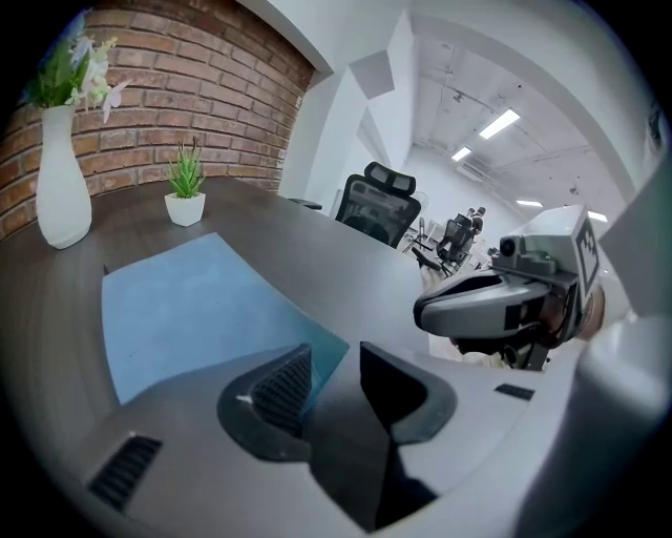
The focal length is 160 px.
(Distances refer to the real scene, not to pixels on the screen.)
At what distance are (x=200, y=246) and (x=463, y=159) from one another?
5.929 metres

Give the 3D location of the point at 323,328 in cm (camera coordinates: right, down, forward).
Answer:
(-1.4, 6.1, 15.3)

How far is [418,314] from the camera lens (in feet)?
0.342

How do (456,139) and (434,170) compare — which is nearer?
(456,139)

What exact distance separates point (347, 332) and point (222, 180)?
69.6 centimetres

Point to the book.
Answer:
(190, 316)

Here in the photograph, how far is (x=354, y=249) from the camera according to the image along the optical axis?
346 millimetres

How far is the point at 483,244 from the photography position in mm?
2923

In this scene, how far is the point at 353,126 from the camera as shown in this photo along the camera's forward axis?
869 millimetres

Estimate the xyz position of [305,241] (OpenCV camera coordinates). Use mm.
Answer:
(-64, -51, 298)

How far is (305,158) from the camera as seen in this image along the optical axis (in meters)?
0.770

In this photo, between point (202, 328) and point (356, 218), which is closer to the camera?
point (202, 328)

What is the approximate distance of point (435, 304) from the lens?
9.8 cm

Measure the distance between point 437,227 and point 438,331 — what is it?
4.534 meters

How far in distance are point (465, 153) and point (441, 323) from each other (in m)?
5.296

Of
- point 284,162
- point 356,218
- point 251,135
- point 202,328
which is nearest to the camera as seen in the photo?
point 202,328

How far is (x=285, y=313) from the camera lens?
14.9 cm

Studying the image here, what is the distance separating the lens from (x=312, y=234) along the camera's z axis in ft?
1.084
